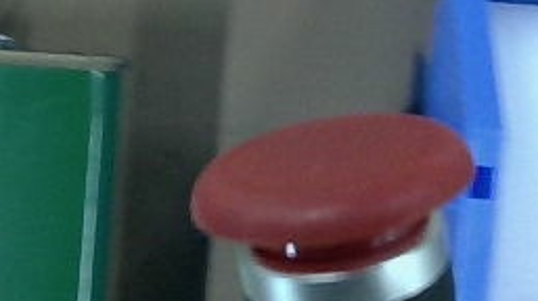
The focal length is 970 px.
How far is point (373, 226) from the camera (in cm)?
13.5
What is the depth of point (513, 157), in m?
0.41
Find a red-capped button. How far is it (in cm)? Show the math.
Position in the image: (338, 191)
Endpoints: (192, 215), (472, 175)
Size in the image = √((472 − 192)² + (215 − 175)²) = 283 px
Physical size ≈ 4.2 cm
Depth = focal length × physical size ÷ size in the image = 970 × 4.2 ÷ 283 = 14.4 cm
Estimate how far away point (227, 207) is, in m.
0.14
